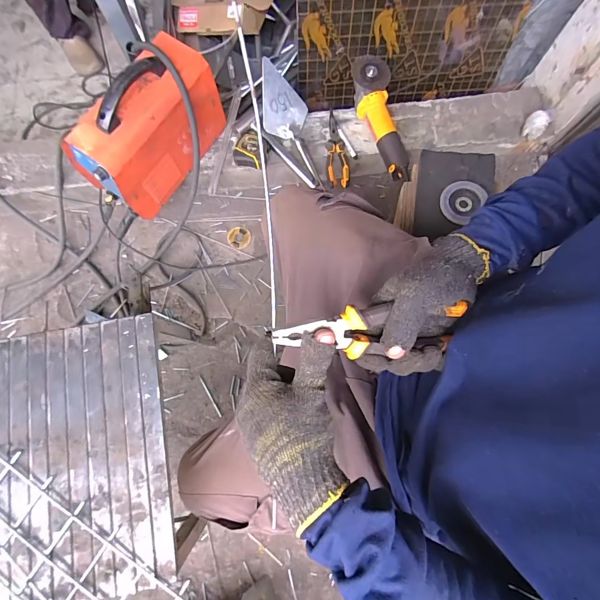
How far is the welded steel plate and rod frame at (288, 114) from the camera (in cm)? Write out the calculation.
Edge pixels: (263, 57), (321, 186)
Actual span across the line of sight ≈ 35.5 cm
Span in the image = √((321 − 263)² + (186 − 57)²) = 141 px
Focal length ≈ 350 px
Depth = focal length × actual span / span in the image = 350 × 35.5 / 141 = 88.1 cm
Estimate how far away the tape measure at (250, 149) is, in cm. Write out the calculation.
Edge pixels: (250, 129), (250, 167)
Actual span across the line of sight ≈ 9.5 cm
Span in the image = 167 − 129 = 38 px
Depth = focal length × actual span / span in the image = 350 × 9.5 / 38 = 87.5 cm
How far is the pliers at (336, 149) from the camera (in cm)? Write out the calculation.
Edge pixels: (331, 109), (336, 188)
Actual span across the line of sight ≈ 20.0 cm
Span in the image = √((336 − 331)² + (188 − 109)²) = 79 px
Depth = focal length × actual span / span in the image = 350 × 20.0 / 79 = 88.6 cm
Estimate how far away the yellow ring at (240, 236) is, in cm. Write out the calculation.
Edge pixels: (226, 238), (251, 238)
Actual span across the line of sight ≈ 6.7 cm
Span in the image = 251 − 226 = 25 px
Depth = focal length × actual span / span in the image = 350 × 6.7 / 25 = 93.8 cm
